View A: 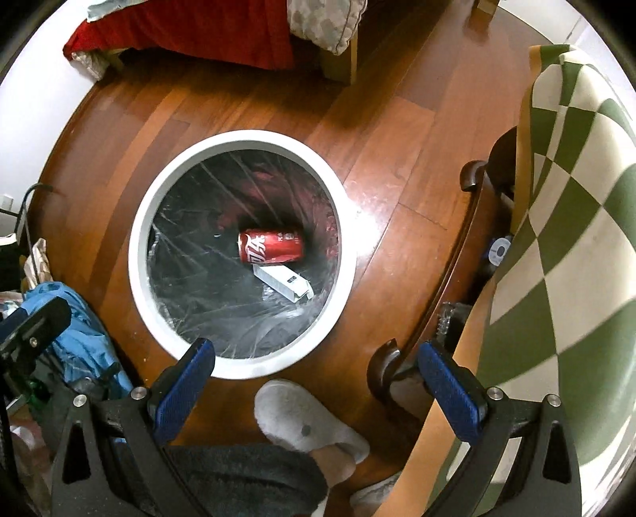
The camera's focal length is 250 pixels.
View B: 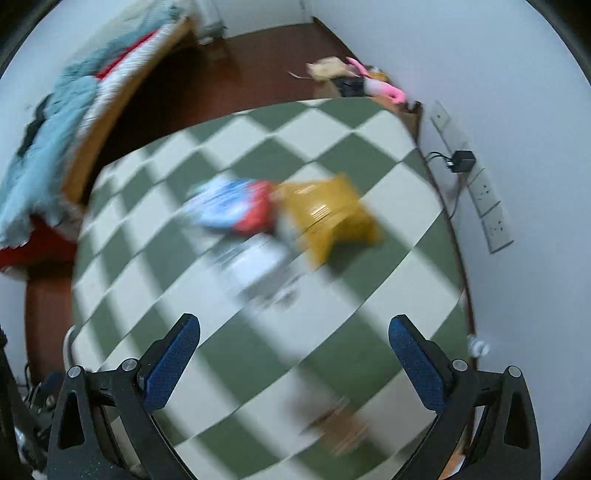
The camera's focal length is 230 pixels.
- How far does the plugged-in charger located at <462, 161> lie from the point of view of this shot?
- 383 mm.
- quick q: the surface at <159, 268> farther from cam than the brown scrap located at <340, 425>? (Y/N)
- Y.
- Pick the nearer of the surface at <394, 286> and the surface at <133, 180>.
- The surface at <394, 286>.
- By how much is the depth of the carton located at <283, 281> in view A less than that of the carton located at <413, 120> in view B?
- 160 mm.
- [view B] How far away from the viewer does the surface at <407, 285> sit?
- 198 mm.
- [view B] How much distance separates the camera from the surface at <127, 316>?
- 225 mm.
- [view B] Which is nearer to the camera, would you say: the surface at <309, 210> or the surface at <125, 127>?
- The surface at <309, 210>.
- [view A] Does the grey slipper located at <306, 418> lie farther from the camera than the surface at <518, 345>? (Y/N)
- Y.
